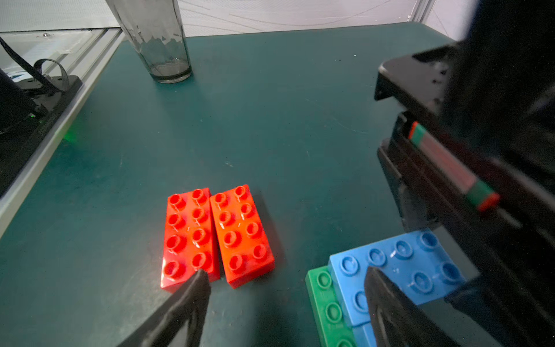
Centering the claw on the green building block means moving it three centimetres to the right and four centimetres down.
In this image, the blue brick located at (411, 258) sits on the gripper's right.
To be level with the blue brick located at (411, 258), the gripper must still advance two centimetres.
